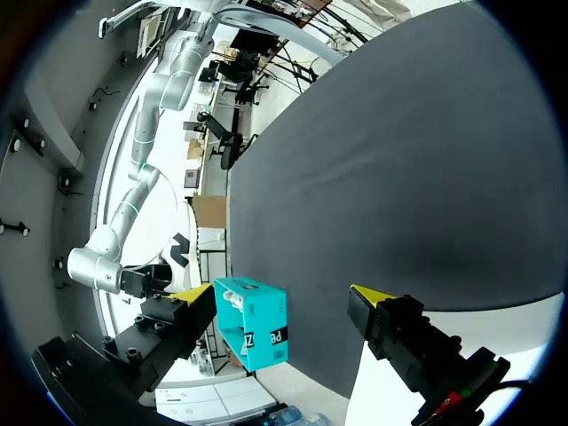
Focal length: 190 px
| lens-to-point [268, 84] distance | 269.4 cm |
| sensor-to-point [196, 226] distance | 51.7 cm |
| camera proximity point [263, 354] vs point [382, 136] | Point [382, 136] |
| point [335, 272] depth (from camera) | 42.6 cm |
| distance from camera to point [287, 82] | 213.8 cm |
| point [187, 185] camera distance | 295.4 cm |
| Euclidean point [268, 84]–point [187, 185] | 228.8 cm |
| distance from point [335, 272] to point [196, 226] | 40.6 cm |
